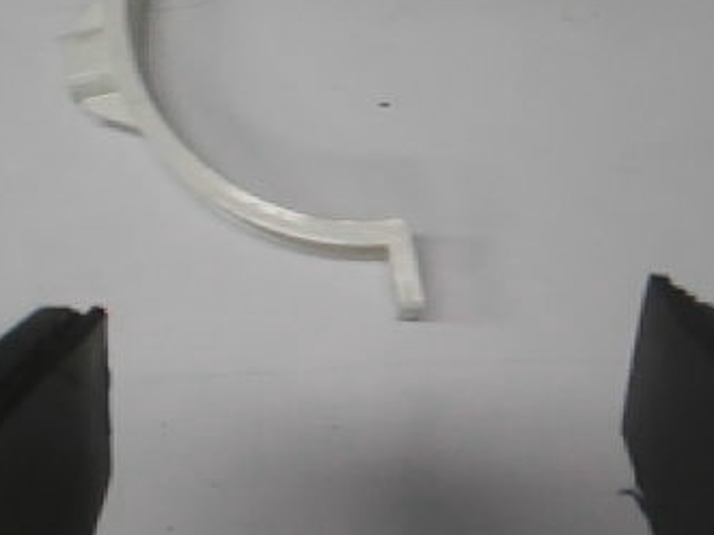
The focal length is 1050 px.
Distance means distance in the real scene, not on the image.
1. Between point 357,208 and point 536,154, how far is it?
The 3D distance between point 536,154 and point 357,208 comes to 1.9 inches.
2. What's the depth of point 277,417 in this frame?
The camera sees point 277,417 at a depth of 9.9 inches.
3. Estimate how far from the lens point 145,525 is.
Point 145,525 sits 9.8 inches from the camera.
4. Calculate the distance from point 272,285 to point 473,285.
Point 272,285 and point 473,285 sit about 1.9 inches from each other.
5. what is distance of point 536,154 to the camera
The estimated depth of point 536,154 from the camera is 10.4 inches.
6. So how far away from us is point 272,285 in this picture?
Measured from the camera, point 272,285 is 10.2 inches away.
